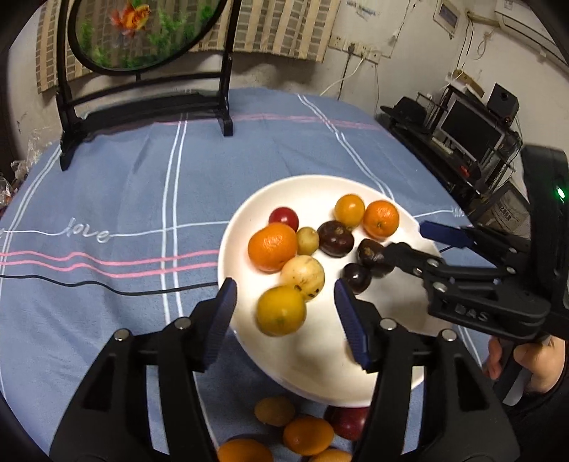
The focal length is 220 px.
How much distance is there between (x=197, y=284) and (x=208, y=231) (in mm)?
60

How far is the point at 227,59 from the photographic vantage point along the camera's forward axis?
0.30 metres

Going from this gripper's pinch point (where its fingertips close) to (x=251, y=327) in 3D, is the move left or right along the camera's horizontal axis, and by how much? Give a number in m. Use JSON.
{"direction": "left", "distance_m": 0.024}

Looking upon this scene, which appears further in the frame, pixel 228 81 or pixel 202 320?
pixel 228 81

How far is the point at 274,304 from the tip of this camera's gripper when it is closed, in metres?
0.02

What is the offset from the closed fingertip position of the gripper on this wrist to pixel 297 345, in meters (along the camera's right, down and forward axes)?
(0.011, 0.064, 0.029)

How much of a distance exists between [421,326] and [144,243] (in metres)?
0.31

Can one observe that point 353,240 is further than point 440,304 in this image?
Yes

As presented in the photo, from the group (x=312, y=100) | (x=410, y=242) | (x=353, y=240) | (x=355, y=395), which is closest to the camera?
(x=355, y=395)

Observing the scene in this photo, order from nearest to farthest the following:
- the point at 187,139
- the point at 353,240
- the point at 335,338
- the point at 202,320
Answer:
the point at 202,320 → the point at 335,338 → the point at 353,240 → the point at 187,139

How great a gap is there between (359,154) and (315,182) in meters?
0.17

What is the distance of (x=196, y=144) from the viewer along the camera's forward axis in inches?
12.89

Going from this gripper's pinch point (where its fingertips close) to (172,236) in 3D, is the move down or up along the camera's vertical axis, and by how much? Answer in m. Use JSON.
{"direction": "up", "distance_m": 0.023}

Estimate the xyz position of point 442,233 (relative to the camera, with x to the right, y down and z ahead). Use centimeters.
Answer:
(15.2, 0.8, 17.0)

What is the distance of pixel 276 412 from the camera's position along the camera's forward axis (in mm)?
111

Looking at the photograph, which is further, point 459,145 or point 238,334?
point 459,145

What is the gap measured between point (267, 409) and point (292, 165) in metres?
0.31

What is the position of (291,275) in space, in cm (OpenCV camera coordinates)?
(0.6, 3.9, 16.8)

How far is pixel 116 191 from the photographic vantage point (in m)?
0.22

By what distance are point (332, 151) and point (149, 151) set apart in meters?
0.31

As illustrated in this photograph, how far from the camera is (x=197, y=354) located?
64 millimetres

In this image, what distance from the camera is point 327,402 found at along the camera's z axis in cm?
11.0

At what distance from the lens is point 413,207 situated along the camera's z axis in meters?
0.31

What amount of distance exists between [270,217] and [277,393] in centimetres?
16.2

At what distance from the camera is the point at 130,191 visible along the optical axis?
22.8cm

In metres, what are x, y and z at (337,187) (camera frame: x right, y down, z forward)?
(0.068, -0.049, 0.272)

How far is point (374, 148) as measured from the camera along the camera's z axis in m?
0.41
